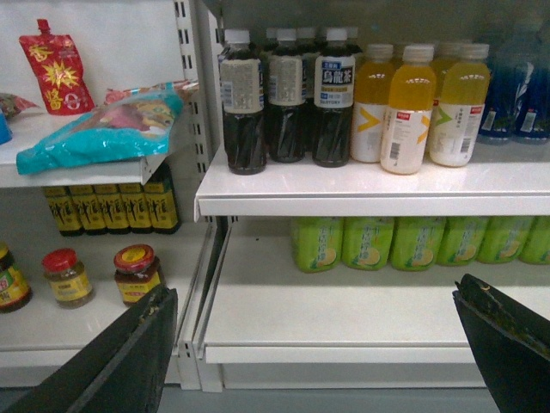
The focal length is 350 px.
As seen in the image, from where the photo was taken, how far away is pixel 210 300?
69.6cm

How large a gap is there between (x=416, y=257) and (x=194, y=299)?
46.3 centimetres

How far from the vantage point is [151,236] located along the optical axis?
2.868 feet

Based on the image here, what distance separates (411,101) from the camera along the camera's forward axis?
492mm

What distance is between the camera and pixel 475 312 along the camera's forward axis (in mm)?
92

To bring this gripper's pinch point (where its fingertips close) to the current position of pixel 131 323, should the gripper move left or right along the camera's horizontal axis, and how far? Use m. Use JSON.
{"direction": "left", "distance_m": 0.043}

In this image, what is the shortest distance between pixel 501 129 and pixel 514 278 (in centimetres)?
31.0

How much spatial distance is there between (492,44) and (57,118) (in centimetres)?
85.1

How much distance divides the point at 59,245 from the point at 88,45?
467 millimetres

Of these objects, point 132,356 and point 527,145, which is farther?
point 527,145

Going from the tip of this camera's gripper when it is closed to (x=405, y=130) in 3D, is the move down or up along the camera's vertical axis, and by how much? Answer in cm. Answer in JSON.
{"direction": "up", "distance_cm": 14.5}

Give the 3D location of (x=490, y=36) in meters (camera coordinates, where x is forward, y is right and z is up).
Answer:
(0.639, 0.386, 0.329)

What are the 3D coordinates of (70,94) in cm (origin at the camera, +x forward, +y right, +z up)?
(70.5, -43.2, 24.4)

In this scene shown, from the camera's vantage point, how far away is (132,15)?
2.273 feet

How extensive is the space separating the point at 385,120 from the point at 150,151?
1.137ft

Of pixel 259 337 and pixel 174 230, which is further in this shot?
pixel 174 230

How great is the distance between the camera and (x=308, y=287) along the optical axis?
0.71 meters

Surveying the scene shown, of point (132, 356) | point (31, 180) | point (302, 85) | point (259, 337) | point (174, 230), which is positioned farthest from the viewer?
point (174, 230)

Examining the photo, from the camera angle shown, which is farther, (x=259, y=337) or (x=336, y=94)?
(x=259, y=337)

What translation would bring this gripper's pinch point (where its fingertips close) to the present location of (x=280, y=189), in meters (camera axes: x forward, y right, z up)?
(0.416, -0.011, 0.058)

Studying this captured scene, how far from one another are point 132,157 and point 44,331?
0.41m

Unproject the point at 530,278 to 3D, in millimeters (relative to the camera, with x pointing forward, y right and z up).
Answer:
(719, 519, -135)

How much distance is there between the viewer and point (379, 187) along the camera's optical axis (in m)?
0.52

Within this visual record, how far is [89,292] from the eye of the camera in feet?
2.23

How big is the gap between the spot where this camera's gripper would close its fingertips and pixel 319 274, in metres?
0.65

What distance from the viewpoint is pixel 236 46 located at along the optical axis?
0.49 metres

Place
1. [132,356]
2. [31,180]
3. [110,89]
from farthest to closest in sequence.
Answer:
1. [110,89]
2. [31,180]
3. [132,356]
